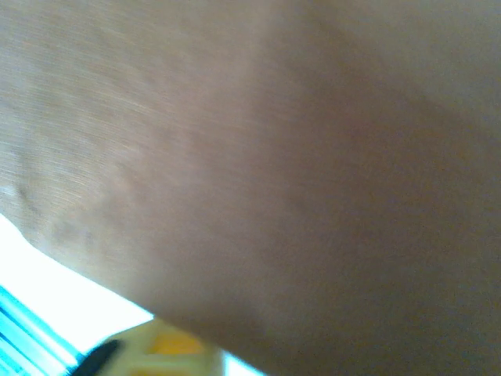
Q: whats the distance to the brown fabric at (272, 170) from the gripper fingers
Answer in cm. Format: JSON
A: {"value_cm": 4.2}
